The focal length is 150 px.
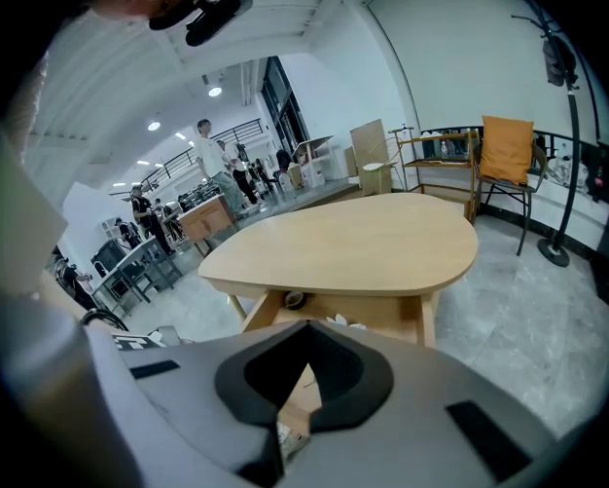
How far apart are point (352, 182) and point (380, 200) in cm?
207.8

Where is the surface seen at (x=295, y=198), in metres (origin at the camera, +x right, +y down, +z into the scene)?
(-0.148, -0.729, 2.280)

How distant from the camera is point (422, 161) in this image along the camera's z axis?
112.7 centimetres

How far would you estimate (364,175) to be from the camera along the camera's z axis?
202.8cm

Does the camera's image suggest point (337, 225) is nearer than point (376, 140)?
Yes

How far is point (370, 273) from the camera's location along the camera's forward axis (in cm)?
24.4

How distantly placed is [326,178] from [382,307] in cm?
301.2

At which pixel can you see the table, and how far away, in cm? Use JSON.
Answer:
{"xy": [354, 243], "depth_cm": 34.2}

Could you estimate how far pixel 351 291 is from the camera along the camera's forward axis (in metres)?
0.23

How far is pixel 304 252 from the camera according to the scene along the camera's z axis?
1.254ft

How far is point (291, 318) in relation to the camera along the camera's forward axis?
0.34 m

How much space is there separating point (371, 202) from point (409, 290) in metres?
0.44

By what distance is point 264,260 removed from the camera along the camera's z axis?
42.3 centimetres

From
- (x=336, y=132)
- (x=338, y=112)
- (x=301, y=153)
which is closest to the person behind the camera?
(x=338, y=112)

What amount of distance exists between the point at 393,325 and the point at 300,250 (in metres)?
0.28

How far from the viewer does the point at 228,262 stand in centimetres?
51.2

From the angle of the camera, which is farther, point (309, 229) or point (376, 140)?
point (376, 140)

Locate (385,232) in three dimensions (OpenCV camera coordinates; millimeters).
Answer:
(200, -30, 333)
